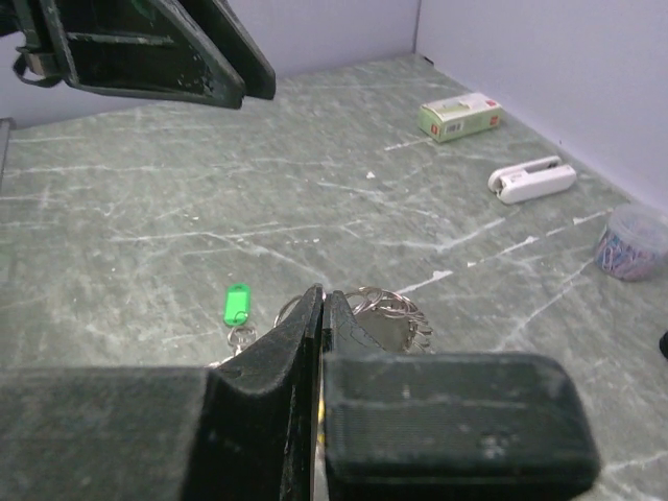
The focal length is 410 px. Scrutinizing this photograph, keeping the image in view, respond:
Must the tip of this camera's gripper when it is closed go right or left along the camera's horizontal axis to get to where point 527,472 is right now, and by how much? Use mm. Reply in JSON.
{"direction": "right", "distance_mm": 16}

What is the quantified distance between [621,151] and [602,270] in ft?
0.669

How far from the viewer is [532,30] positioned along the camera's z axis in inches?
23.13

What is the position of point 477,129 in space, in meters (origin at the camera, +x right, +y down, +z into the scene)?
(0.200, -0.174, 0.603)

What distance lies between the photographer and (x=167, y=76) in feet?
0.596

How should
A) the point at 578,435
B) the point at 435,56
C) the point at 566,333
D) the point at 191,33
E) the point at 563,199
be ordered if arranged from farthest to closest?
the point at 435,56, the point at 563,199, the point at 566,333, the point at 191,33, the point at 578,435

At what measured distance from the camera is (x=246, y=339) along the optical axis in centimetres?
36.2

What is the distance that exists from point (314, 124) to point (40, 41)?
460 millimetres

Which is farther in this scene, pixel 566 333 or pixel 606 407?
pixel 566 333

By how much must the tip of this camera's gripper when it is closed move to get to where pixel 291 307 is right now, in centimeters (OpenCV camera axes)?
(-4.4, 3.9, 23.8)

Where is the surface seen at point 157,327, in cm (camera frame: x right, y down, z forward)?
(-16.7, 7.2, 37.0)

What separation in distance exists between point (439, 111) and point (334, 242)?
27.1cm

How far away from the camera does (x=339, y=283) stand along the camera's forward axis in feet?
1.337

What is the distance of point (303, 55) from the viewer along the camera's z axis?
751mm

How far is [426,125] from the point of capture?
1.953ft

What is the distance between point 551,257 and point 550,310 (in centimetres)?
7.4

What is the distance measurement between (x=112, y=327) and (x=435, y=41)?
73.6 cm

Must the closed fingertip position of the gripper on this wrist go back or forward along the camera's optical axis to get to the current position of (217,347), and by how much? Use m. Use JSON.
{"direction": "forward", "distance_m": 0.207}

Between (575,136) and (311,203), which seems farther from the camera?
(575,136)

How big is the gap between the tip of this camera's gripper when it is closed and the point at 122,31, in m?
0.146

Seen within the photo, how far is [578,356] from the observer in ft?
1.157

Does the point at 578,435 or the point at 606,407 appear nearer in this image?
the point at 578,435

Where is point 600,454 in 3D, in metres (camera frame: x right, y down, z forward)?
(0.190, 0.152, 0.297)

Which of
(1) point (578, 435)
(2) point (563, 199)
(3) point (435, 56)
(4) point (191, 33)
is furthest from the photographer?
(3) point (435, 56)

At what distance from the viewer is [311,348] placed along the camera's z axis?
0.092 meters

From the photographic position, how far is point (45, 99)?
0.618 metres

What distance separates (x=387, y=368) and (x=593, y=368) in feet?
1.269
